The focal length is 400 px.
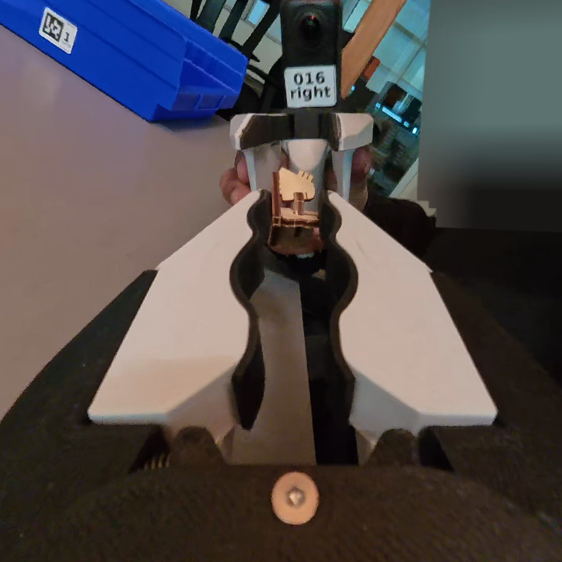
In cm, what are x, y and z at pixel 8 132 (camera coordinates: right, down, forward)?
(-19.0, -10.6, 27.6)

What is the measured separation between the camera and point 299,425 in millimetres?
217

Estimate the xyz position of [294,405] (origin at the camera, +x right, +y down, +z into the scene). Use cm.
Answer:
(0.9, 6.5, 22.5)

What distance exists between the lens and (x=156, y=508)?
54 mm

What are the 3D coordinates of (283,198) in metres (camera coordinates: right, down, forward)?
(0.001, -0.031, 0.141)

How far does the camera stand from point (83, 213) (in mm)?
254

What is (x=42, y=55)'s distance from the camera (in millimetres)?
420

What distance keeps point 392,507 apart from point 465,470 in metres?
0.014

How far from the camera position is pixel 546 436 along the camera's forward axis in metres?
0.063

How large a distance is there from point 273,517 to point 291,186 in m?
0.112

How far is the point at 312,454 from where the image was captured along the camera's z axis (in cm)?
20.6

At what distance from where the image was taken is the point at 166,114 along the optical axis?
443 millimetres

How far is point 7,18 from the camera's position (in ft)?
1.362

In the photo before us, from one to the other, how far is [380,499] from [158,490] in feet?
0.093

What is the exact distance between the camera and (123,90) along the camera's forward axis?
42.0 cm
